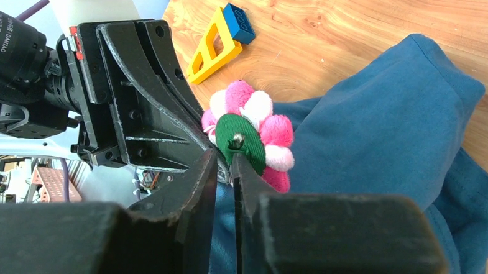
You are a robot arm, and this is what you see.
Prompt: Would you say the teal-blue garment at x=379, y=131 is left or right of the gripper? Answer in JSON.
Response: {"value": "right"}

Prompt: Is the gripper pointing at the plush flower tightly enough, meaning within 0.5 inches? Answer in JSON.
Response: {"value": false}

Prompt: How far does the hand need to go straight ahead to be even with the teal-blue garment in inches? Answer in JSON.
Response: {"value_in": 1.1}

